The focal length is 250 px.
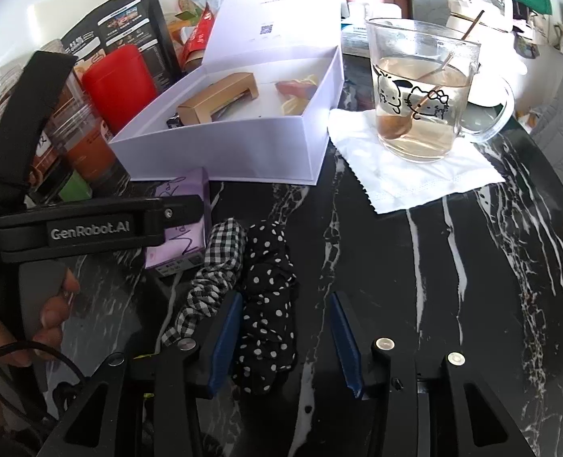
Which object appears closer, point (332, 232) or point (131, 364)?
point (131, 364)

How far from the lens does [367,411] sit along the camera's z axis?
0.298 ft

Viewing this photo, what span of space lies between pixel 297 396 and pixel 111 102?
394mm

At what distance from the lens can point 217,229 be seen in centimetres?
15.2

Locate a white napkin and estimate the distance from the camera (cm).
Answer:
(411, 173), 17.0 cm

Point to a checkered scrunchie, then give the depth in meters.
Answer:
(215,270), 0.129 meters

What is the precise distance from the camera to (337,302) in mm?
102

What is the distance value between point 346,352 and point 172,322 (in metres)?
0.12

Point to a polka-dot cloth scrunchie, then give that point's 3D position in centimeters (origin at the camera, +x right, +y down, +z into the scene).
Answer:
(267,278), at (-0.7, 2.4, 11.9)

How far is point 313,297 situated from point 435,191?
0.12 metres

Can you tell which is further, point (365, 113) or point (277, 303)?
point (365, 113)

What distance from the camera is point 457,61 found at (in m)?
0.10

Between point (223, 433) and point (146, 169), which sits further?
point (146, 169)

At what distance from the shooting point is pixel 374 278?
133 millimetres

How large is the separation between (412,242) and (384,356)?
95 mm

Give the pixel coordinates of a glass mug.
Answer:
(419, 89)

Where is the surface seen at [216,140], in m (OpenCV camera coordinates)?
(-0.050, -0.067, 0.177)

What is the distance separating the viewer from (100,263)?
189 mm

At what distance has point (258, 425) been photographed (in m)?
0.10

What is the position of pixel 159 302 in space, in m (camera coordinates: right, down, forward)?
(-0.085, 0.052, 0.152)

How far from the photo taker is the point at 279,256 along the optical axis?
0.13m
